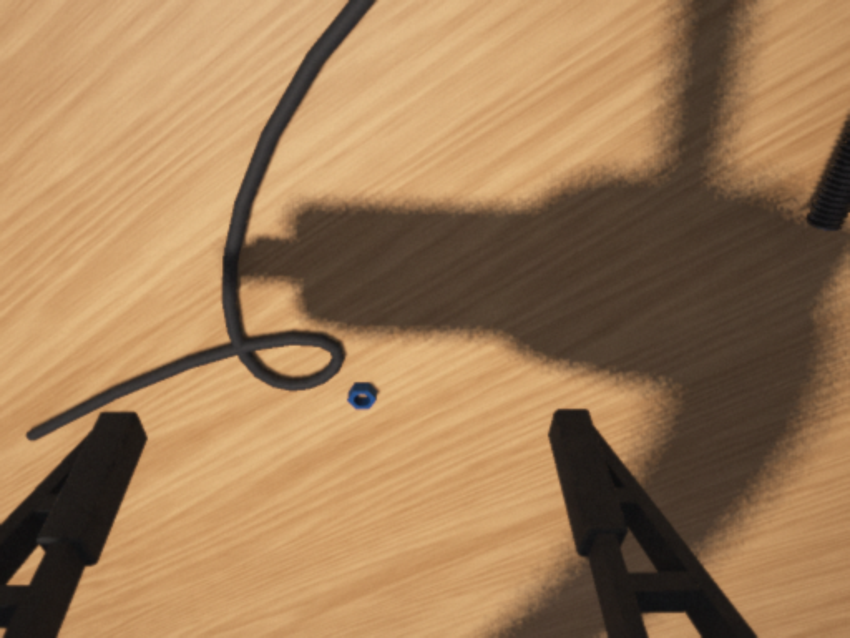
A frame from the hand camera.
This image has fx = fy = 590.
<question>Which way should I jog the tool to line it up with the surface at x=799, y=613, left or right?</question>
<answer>Right!</answer>
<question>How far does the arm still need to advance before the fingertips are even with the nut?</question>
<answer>Still 7 cm.</answer>
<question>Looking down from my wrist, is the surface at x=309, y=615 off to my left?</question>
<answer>Yes.</answer>
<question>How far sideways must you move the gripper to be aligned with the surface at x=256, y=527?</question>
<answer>Roughly 6 cm to the left for the surface at x=256, y=527.</answer>
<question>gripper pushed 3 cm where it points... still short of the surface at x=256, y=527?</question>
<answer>Yes.</answer>
